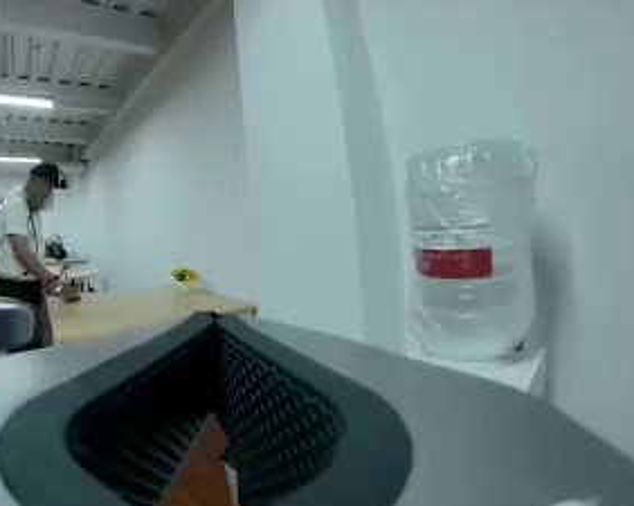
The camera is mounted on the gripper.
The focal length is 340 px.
Operator: I'm wondering how far the bottle at pixel (466, 250) is from the spot at pixel (145, 140). I need it in feet. Digits only.
Robot: 9.3
Operator: Distance of the bottle at pixel (466, 250) from the lens? I need it in feet. Digits only.
Robot: 2.2
Operator: camera-to-spot at pixel (25, 19) minus camera-to-spot at pixel (356, 111)? I need it in feet. Digits only.
Robot: 0.9
Operator: Is the camera closer to the spot at pixel (50, 219) than to the spot at pixel (145, 140)? Return a boolean.
Robot: False
Operator: At what distance from the camera does the spot at pixel (477, 64) appear? I need it in feet. Digits only.
Robot: 3.0
Operator: What's the depth to the spot at pixel (91, 203)? I need it in feet. Digits only.
Robot: 12.9
